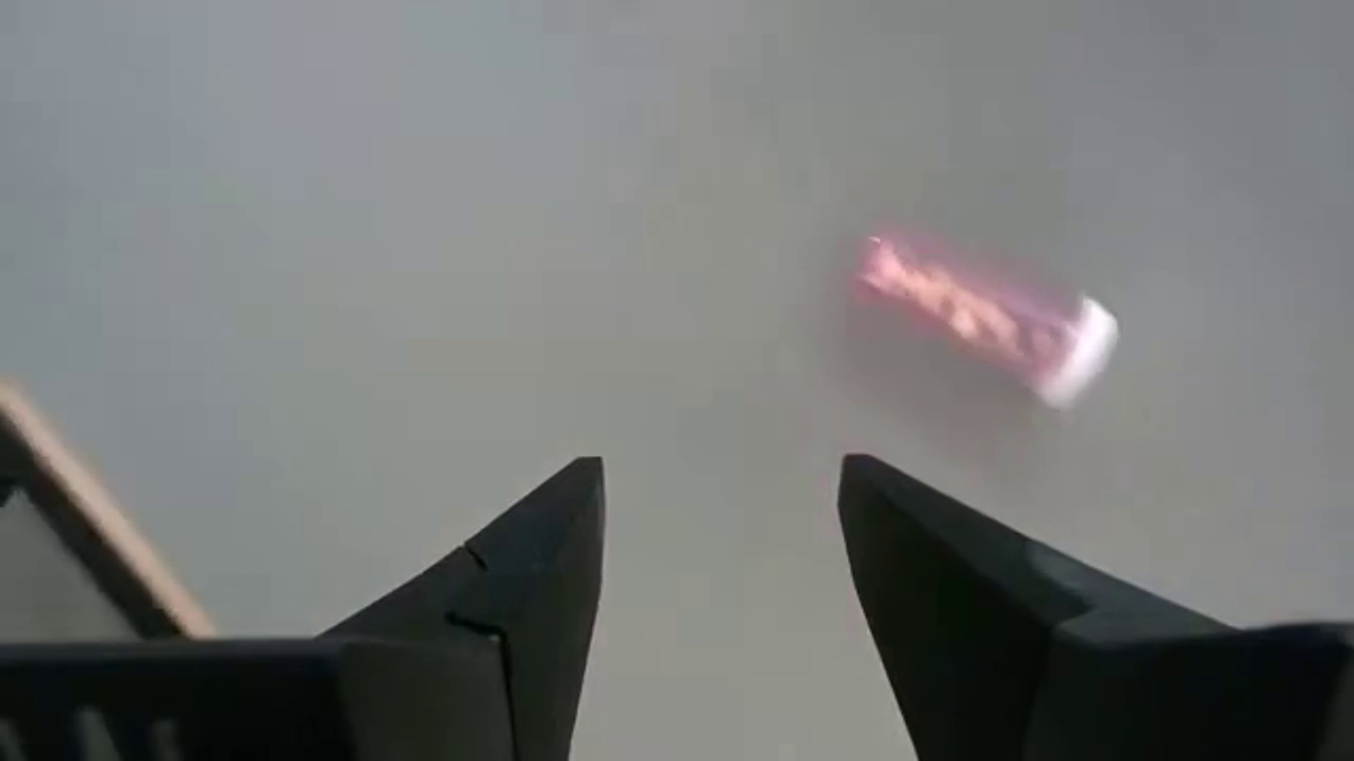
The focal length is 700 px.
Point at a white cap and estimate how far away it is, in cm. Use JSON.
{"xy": [1065, 383], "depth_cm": 19.5}
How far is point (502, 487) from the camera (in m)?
0.246
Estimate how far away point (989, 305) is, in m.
0.200
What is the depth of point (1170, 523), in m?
0.189
